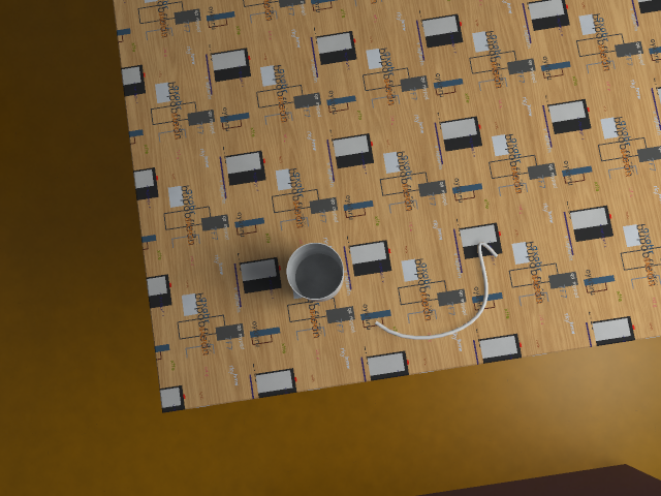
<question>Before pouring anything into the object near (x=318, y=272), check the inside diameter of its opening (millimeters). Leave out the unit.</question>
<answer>75</answer>
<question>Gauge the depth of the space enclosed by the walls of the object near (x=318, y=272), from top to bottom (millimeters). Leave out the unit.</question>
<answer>102</answer>
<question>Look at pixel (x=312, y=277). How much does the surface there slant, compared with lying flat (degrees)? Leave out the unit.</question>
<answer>0</answer>
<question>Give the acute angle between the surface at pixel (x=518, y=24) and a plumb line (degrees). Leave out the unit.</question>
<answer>90</answer>
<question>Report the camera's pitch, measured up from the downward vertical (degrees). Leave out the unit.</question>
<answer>7</answer>
